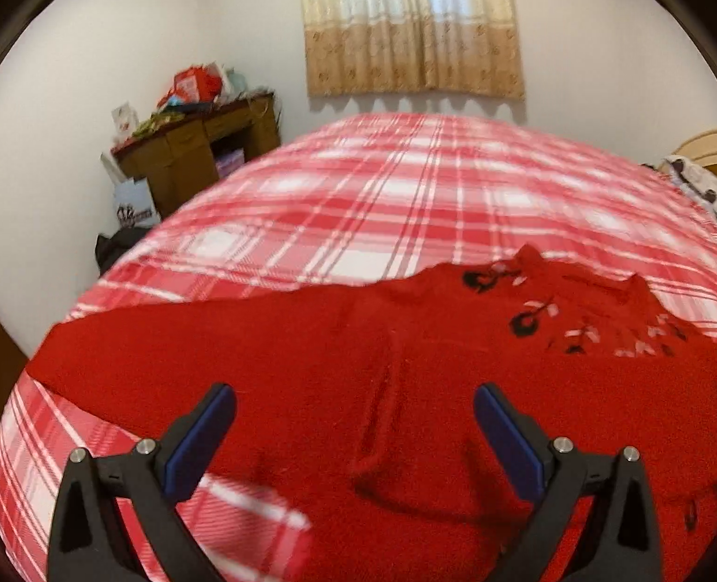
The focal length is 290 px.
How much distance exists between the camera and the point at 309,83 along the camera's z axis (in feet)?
5.42

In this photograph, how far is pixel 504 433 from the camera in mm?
77

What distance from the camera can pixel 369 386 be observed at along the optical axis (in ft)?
0.52

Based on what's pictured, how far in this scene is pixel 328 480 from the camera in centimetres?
11.7

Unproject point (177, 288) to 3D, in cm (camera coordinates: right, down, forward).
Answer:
(-17.8, -0.4, 24.2)

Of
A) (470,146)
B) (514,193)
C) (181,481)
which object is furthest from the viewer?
(470,146)

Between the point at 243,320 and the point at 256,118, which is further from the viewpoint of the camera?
the point at 256,118

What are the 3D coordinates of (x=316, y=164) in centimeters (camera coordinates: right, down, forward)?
(-7.3, -22.6, 47.0)

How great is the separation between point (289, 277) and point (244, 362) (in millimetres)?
95

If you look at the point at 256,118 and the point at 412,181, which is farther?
the point at 256,118

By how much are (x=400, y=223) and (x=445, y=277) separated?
0.11 meters

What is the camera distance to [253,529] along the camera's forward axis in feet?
0.32

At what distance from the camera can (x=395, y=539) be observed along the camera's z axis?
0.09 meters

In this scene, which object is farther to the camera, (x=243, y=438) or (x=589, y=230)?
(x=589, y=230)

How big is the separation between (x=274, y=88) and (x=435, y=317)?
236.9 cm

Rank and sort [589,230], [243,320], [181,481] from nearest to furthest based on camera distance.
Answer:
[181,481]
[243,320]
[589,230]

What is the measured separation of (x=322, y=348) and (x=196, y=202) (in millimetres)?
410

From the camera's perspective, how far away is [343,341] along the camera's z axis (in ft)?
0.60

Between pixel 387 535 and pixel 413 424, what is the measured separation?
0.06m

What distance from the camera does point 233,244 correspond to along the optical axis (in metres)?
0.29

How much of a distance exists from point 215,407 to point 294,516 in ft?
0.25

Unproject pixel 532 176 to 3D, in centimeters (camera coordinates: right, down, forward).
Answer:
(31.0, -20.8, 41.3)

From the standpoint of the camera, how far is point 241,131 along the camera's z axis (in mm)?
1689
